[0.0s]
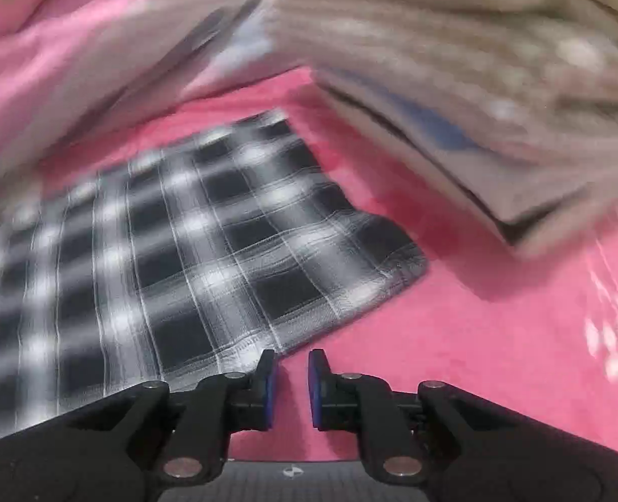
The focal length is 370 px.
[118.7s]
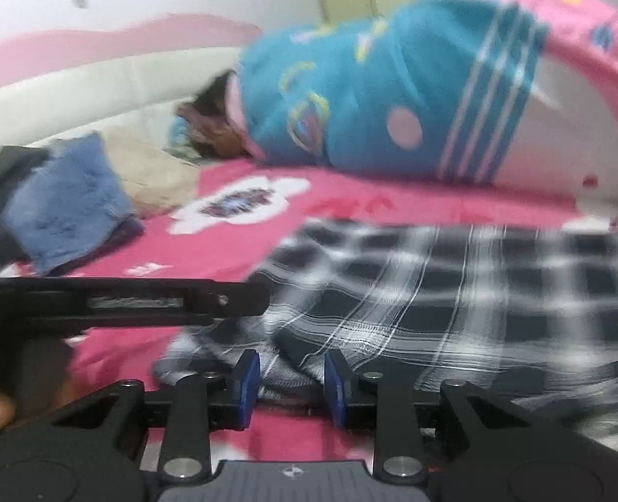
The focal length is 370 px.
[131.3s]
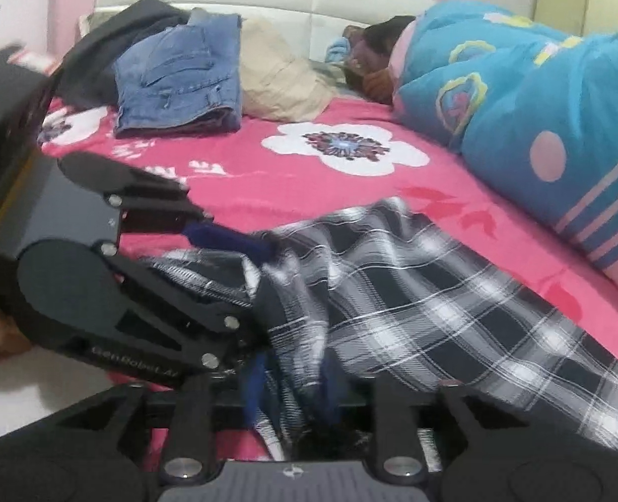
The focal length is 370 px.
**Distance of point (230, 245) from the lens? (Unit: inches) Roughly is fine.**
Roughly 8 inches

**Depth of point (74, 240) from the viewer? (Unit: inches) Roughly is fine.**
Roughly 5 inches

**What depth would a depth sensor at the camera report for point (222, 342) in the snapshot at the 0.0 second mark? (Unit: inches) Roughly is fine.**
Roughly 7 inches

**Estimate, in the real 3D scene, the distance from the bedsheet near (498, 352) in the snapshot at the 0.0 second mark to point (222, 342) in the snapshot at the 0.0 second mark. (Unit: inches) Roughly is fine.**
Roughly 5 inches

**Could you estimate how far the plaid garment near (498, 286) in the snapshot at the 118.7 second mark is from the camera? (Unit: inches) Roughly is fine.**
Roughly 10 inches

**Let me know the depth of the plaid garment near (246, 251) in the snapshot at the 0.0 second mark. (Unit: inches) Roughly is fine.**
Roughly 8 inches

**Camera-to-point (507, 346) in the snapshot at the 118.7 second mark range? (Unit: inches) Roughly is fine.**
Roughly 7 inches

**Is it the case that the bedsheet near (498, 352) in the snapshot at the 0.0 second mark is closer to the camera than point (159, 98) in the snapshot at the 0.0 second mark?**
Yes

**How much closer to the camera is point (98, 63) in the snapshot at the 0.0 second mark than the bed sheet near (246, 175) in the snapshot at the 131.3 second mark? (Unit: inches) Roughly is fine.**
4 inches

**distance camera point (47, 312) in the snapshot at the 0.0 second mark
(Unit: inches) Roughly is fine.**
Roughly 7 inches

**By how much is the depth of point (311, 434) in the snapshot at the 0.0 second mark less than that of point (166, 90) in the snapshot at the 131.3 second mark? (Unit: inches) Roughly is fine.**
14 inches

